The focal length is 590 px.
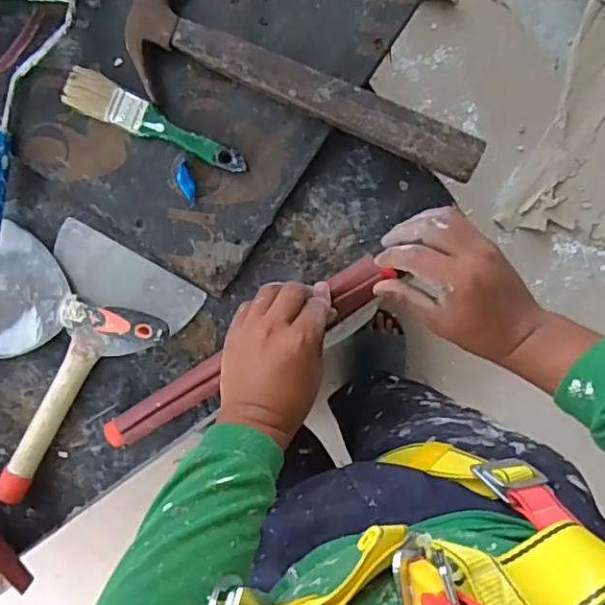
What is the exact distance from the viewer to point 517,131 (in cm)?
130.4

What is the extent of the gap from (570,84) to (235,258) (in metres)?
1.050

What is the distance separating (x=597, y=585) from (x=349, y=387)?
94.3 cm

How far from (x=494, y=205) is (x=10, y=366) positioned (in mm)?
1064

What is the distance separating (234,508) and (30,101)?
42.7cm

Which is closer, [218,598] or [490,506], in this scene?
[218,598]

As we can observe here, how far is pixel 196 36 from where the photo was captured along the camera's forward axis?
0.531 meters

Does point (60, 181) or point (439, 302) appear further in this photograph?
point (60, 181)

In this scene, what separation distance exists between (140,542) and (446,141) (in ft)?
1.313

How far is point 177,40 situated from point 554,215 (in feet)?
3.363

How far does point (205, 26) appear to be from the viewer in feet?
1.751

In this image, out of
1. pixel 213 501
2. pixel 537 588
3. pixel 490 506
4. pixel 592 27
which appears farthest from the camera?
pixel 592 27

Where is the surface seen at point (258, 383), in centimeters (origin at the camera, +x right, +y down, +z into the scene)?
(-3.5, 6.5, 47.9)

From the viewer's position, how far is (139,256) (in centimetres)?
59.9

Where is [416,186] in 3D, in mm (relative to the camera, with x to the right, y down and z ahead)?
(110, -112, 572)

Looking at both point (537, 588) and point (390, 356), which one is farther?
point (390, 356)

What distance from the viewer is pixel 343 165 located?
0.576 m

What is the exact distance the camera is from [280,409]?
1.583ft

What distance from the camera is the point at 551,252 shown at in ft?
4.346

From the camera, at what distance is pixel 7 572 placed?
1.849ft

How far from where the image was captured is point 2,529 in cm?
61.1

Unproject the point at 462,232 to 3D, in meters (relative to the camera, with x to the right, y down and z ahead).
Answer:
(0.132, -0.057, 0.489)

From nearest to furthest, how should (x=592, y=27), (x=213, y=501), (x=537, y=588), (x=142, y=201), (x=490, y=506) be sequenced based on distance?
1. (x=537, y=588)
2. (x=213, y=501)
3. (x=490, y=506)
4. (x=142, y=201)
5. (x=592, y=27)
